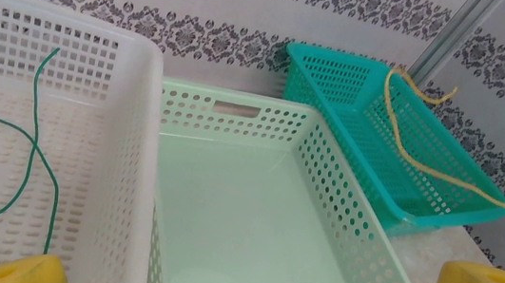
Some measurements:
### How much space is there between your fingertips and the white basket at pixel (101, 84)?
0.418 meters

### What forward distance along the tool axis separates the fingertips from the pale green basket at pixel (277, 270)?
0.245 meters

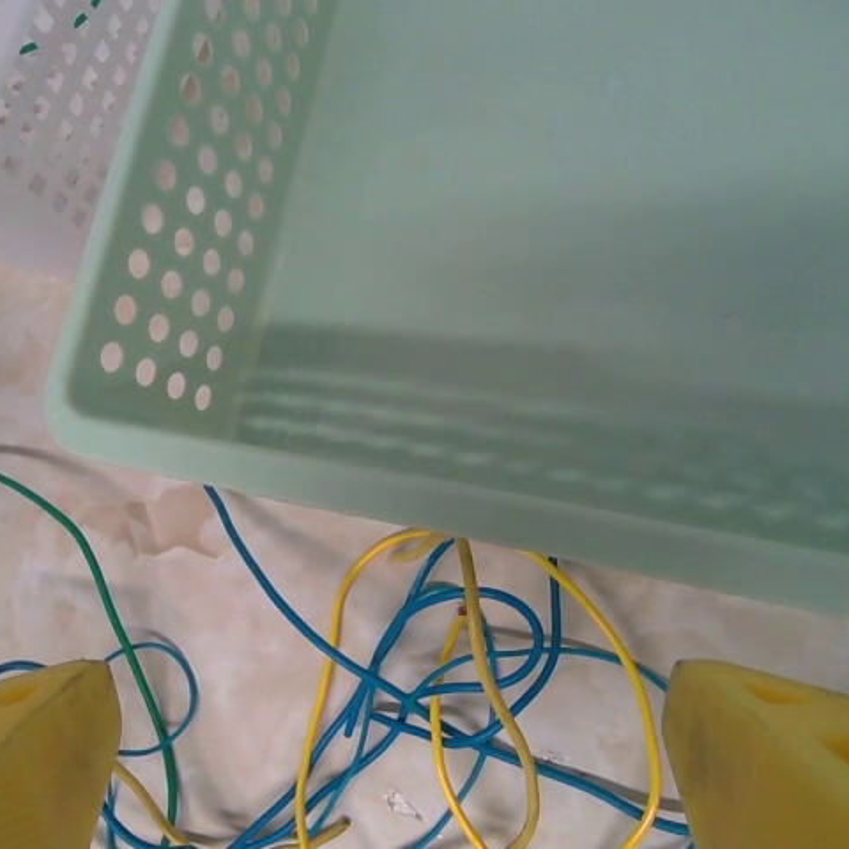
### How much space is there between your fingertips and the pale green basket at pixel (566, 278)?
0.177 meters

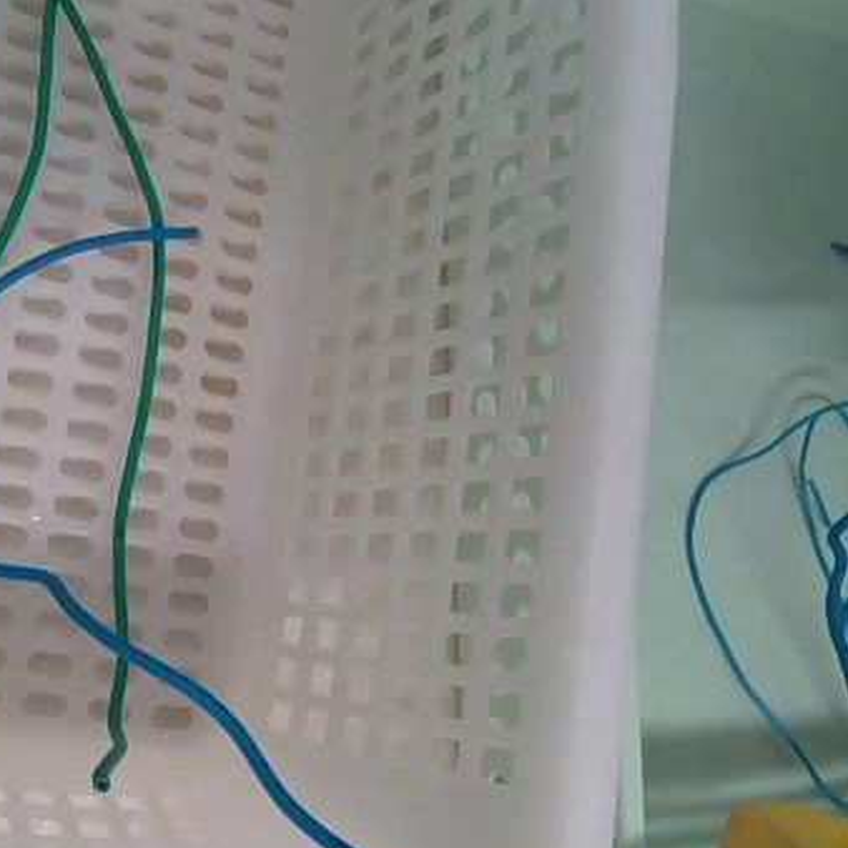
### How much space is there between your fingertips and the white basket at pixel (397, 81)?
0.208 meters

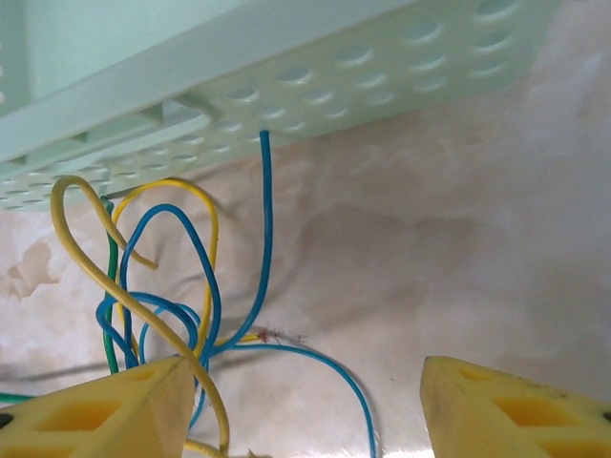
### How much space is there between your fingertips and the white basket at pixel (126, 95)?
0.074 meters

